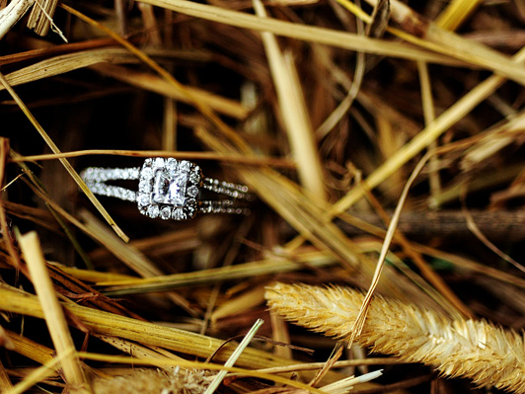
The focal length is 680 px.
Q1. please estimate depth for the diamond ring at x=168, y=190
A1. 3.1 inches.

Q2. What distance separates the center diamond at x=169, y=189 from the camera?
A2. 3.1 inches.

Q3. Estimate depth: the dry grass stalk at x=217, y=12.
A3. 3.1 inches.

